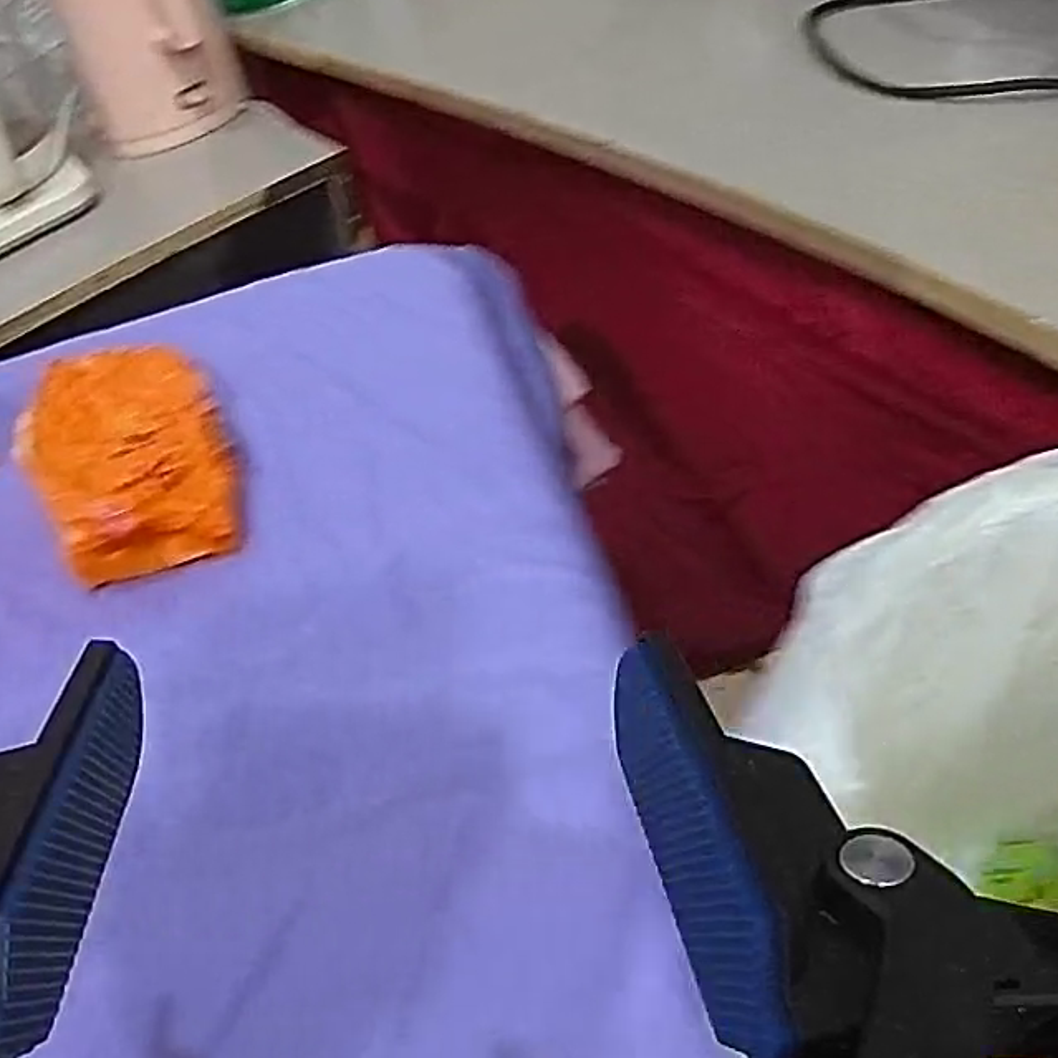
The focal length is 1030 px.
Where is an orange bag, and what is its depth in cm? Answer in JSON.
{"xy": [126, 451], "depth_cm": 43.9}
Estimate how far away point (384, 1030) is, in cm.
24.5
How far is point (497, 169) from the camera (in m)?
0.791
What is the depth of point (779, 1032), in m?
0.061
